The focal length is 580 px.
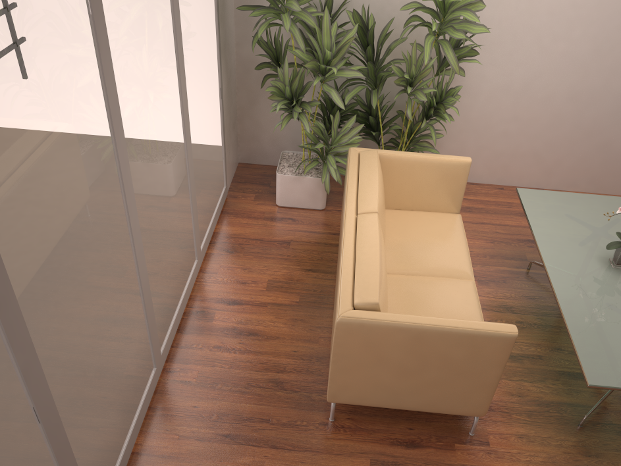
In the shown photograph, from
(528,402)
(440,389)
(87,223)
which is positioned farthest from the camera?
(528,402)

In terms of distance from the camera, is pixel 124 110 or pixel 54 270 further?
pixel 124 110

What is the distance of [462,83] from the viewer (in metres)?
4.95

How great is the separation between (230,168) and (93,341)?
2.96 metres

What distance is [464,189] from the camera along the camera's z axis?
4191mm

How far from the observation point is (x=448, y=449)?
3067mm

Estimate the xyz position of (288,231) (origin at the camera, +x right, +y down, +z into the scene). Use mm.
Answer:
(-179, -11, 4669)

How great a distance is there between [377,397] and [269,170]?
2.94m

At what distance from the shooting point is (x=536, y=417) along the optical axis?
327 centimetres

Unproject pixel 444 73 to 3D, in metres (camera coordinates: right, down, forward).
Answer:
(0.99, -1.17, 4.39)

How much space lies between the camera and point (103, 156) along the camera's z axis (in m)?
2.36

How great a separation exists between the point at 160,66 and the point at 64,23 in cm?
104

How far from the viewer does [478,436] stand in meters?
3.15

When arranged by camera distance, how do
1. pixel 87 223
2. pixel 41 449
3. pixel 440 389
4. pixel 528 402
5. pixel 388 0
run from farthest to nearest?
1. pixel 388 0
2. pixel 528 402
3. pixel 440 389
4. pixel 87 223
5. pixel 41 449

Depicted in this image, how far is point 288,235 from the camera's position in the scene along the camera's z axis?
463cm

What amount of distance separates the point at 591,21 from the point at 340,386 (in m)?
3.52

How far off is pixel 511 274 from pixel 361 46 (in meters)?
2.02

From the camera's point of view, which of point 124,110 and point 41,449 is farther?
point 124,110

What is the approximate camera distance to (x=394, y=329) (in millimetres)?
2733

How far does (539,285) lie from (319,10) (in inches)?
106

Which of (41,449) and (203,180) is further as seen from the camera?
(203,180)

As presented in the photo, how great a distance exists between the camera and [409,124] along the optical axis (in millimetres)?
4725

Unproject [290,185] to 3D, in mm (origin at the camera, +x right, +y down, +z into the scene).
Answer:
(-163, -384, 4834)
